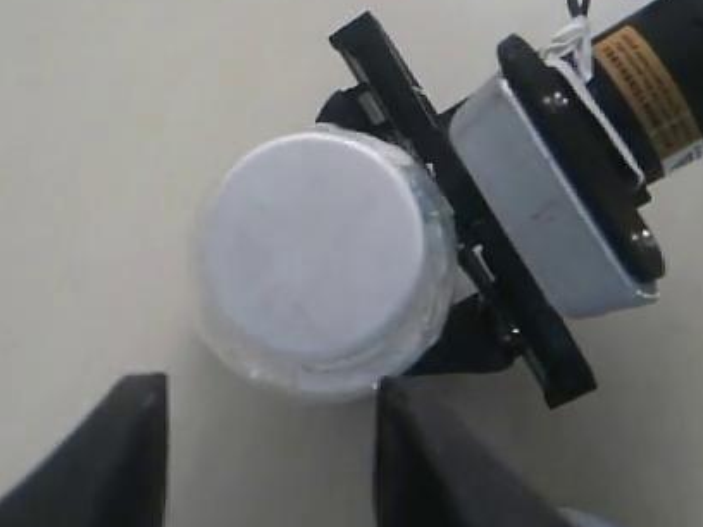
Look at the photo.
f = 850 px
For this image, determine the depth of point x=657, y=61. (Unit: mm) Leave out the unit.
278
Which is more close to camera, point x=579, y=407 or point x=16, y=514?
point x=16, y=514
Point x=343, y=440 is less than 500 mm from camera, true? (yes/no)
Yes
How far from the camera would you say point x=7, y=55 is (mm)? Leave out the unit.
406
